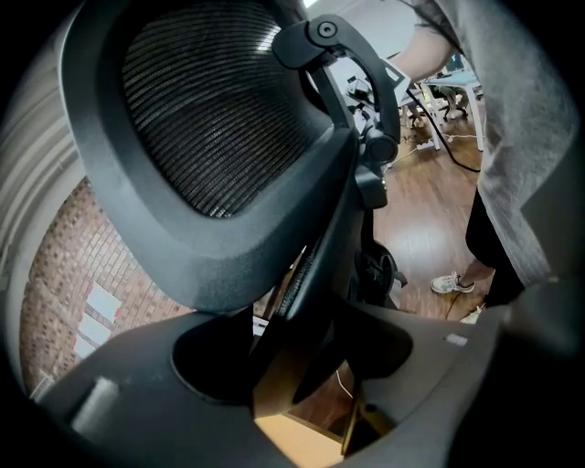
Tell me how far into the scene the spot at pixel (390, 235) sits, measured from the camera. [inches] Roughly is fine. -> Roughly 40 inches.
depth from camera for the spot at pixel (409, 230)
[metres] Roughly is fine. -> Roughly 0.90 metres.
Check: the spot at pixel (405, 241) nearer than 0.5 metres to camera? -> Nope.
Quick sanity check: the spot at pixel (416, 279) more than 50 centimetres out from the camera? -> Yep.
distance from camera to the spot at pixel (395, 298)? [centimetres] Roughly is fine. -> Roughly 72 centimetres.
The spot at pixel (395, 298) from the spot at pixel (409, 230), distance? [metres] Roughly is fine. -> Roughly 0.55 metres.
